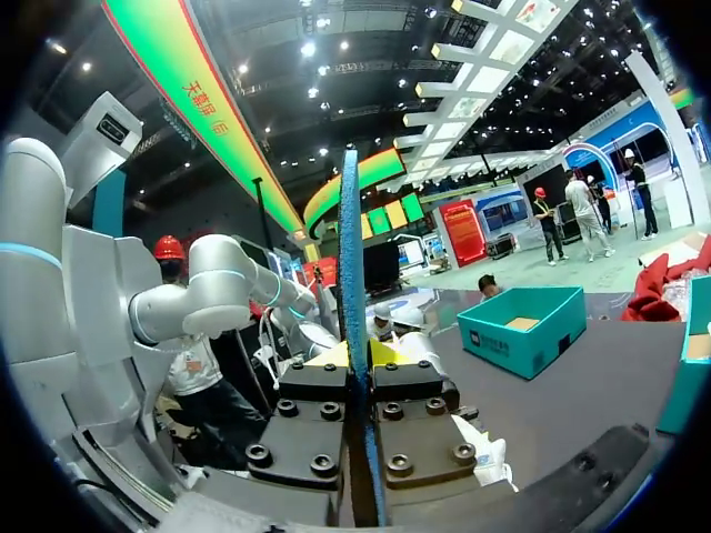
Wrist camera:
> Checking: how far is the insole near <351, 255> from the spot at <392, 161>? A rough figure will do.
approx. 8.3 meters
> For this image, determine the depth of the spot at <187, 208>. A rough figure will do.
approx. 6.0 meters
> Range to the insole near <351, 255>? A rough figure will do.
approx. 0.1 meters
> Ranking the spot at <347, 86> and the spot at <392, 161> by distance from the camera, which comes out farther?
the spot at <392, 161>
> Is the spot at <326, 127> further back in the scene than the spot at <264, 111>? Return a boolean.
true
